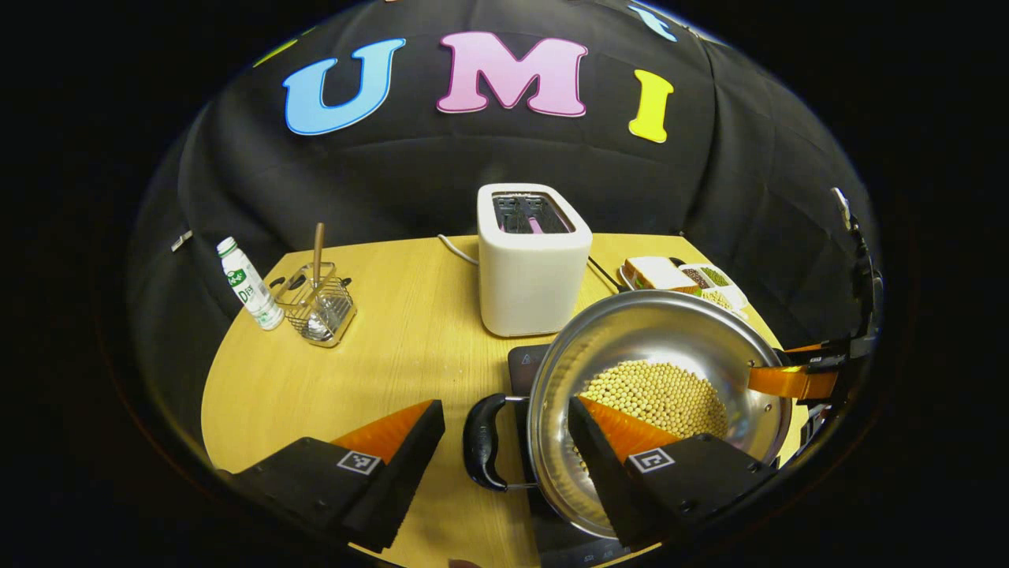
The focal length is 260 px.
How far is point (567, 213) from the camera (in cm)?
30.0
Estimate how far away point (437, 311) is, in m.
0.383
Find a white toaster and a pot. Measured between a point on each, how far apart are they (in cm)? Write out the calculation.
White toaster: at (538, 267), depth ≈ 25.9 cm
Pot: at (660, 326), depth ≈ 23.2 cm
Gap across the image ≈ 14.7 cm
Depth gap = 25.9 − 23.2 = 2.7 cm
Distance = √(gap across the image² + depth gap²) = √(14.7² + 2.7²) = 14.9 cm
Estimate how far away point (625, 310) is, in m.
0.217
